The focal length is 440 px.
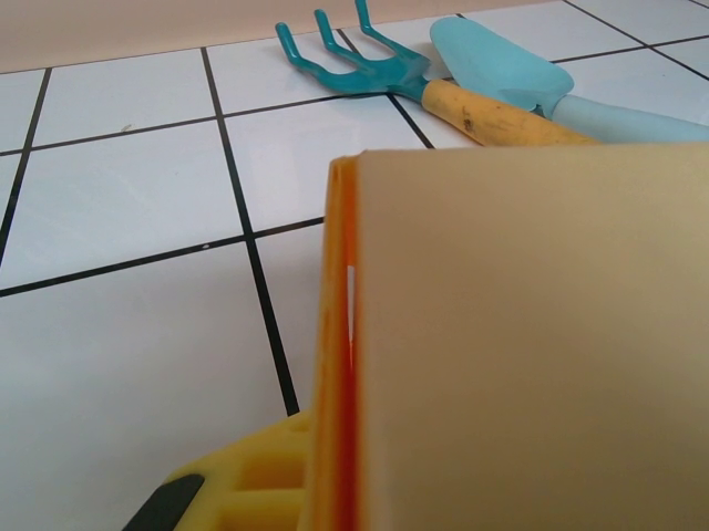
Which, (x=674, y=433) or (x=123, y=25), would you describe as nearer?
(x=674, y=433)

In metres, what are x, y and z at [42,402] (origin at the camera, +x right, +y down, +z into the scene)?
(-0.097, 0.042, 0.136)

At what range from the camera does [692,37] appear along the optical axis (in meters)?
0.32

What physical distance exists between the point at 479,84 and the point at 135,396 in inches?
9.10

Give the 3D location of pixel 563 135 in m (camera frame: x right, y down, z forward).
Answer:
(0.093, -0.058, 0.191)

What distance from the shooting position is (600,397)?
0.07 metres

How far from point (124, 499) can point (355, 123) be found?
0.651 ft

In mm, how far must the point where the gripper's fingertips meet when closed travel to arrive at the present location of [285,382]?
52

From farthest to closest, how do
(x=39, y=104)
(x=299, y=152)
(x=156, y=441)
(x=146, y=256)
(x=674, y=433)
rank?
(x=39, y=104) > (x=299, y=152) > (x=146, y=256) > (x=156, y=441) > (x=674, y=433)

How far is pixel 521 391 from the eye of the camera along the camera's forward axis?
6.8 centimetres

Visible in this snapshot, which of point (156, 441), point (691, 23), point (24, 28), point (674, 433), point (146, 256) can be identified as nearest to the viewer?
point (674, 433)

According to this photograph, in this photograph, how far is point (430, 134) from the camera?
0.765 feet

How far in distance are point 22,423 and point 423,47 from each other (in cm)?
30.6

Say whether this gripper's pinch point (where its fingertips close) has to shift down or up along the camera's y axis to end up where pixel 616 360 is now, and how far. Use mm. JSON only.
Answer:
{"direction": "up", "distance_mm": 19}

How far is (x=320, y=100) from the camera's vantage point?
0.26m

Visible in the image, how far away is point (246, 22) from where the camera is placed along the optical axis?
1.073ft

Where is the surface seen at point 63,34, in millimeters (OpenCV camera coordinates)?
(-198, -160, 298)

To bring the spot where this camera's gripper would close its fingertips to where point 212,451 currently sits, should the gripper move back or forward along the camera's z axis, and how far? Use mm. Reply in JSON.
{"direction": "forward", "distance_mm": 33}

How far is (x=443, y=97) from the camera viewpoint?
23.0 centimetres

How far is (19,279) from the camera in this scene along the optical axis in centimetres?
16.9

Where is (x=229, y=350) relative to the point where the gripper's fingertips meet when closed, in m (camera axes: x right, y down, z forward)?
(-0.043, -0.006, 0.055)

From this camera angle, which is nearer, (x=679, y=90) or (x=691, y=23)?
(x=679, y=90)

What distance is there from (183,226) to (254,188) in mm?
37

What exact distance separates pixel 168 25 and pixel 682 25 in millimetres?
383

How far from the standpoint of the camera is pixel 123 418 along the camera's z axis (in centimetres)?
13.3

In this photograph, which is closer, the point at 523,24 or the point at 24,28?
the point at 24,28

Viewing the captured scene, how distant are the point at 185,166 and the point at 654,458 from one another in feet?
0.70
